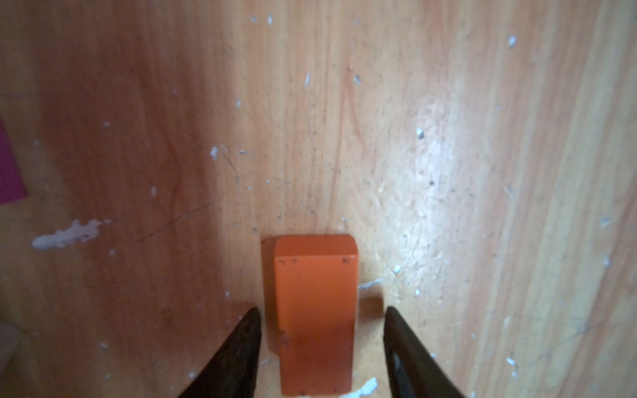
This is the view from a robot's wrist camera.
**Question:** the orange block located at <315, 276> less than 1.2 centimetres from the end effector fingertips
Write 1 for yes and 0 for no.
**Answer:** 0

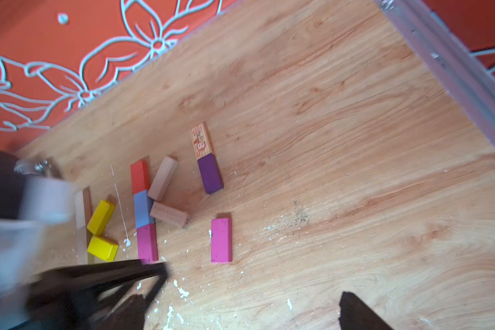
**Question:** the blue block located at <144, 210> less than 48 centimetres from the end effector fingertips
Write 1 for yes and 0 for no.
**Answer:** 1

